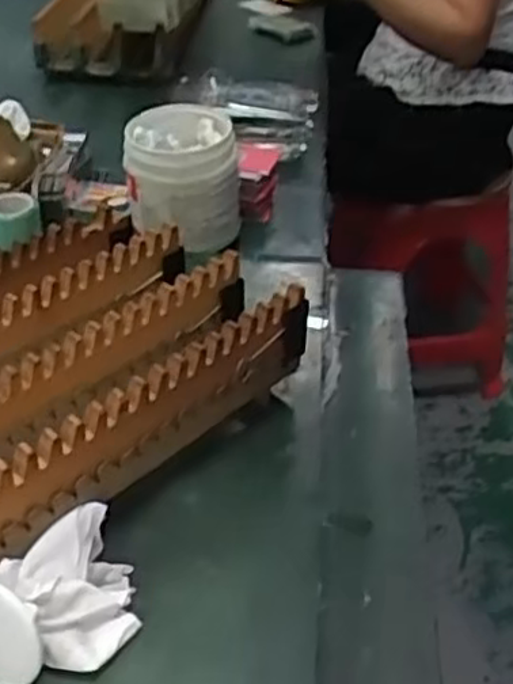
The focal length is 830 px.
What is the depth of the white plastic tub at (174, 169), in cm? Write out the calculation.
Edges: (186, 103), (186, 253)
Actual size ≈ 13.2 cm
Apparent size = 253 − 103 = 150 px
Depth = focal length × actual size / apparent size = 830 × 13.2 / 150 = 73.0 cm
